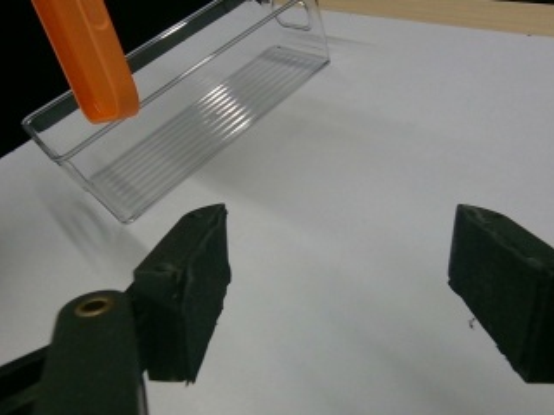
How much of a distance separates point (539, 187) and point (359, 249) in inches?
4.40

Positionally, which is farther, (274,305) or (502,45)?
(502,45)

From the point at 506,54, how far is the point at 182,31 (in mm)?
288

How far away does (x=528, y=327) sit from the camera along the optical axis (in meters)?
0.07

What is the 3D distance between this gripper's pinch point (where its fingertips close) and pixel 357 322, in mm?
101

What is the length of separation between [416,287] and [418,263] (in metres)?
0.01

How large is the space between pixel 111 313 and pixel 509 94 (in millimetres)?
302

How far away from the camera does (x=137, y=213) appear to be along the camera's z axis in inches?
12.09

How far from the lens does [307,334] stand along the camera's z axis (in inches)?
7.77

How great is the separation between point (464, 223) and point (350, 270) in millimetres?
129

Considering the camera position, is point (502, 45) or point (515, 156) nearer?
point (515, 156)

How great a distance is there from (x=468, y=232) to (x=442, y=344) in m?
0.11

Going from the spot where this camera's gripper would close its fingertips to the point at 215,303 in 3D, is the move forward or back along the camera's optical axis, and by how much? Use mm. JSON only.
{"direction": "back", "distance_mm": 25}

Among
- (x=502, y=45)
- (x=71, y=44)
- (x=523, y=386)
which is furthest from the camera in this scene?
(x=502, y=45)

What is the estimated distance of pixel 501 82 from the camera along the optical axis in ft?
0.91

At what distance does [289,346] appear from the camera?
0.20 meters

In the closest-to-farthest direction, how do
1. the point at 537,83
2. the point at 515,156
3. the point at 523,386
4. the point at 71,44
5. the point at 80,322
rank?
the point at 80,322, the point at 523,386, the point at 71,44, the point at 515,156, the point at 537,83

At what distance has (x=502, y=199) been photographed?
211 millimetres

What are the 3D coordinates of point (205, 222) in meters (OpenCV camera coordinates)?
(-0.017, 0.003, 0.090)

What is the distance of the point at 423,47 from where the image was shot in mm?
340

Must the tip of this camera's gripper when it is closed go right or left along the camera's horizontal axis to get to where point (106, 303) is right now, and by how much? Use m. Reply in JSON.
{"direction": "left", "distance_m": 0.048}

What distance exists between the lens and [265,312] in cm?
21.4

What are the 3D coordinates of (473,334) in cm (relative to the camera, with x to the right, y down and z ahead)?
(9.3, 6.0, 17.0)

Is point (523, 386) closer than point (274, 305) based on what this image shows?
Yes

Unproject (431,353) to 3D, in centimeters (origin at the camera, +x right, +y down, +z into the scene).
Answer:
(7.3, 6.9, 17.1)

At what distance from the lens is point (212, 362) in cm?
20.5

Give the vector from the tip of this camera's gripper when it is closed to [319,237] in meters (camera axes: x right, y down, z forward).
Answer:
(0.009, 0.013, 0.125)
